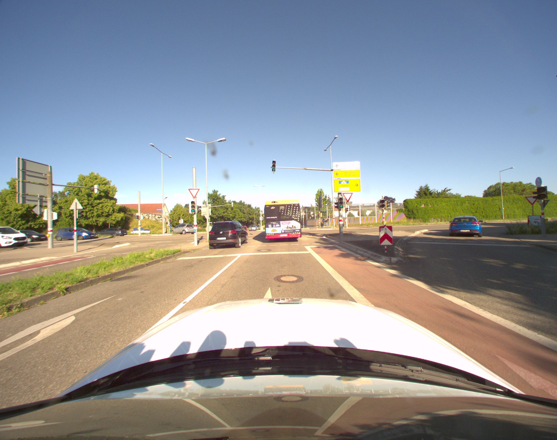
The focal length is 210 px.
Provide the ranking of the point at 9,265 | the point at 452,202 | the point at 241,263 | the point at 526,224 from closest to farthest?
the point at 241,263, the point at 9,265, the point at 526,224, the point at 452,202

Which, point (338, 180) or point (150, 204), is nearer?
point (338, 180)

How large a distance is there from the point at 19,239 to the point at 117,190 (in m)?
27.4

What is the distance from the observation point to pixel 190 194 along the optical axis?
1487 centimetres

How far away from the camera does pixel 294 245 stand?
12.8m

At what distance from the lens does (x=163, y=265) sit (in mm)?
8036

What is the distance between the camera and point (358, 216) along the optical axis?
49.4m

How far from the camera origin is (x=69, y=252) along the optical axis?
47.3 ft

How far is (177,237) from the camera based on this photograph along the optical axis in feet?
83.6

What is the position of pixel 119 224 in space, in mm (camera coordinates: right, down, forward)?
(-35177, 1141, 44990)

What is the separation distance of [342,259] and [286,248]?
4.10 meters

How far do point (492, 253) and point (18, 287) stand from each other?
15.3 m

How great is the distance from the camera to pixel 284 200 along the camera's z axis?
14261 mm

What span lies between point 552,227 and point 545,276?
18.2m

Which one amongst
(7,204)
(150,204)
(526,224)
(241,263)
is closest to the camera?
(241,263)

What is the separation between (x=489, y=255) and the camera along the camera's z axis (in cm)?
813

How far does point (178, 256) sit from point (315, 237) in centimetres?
1117

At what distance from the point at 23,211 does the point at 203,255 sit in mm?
50026

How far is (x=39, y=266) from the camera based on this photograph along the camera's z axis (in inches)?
382

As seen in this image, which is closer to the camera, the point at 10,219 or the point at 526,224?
the point at 526,224

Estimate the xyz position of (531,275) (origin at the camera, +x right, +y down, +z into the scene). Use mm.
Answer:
(6506, 1452, 5443)

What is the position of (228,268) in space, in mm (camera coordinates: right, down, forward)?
(-1808, 1625, 6928)
